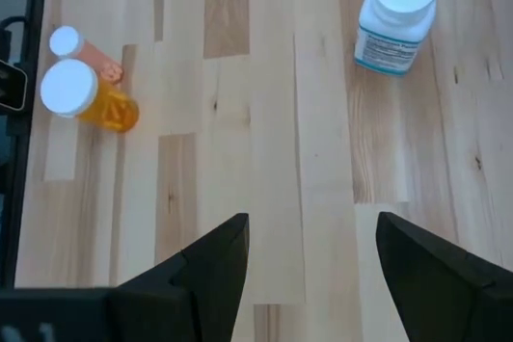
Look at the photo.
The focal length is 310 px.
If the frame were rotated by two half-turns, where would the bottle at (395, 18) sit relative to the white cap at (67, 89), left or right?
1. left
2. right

2

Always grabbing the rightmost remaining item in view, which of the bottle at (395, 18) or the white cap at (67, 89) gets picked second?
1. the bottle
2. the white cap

2

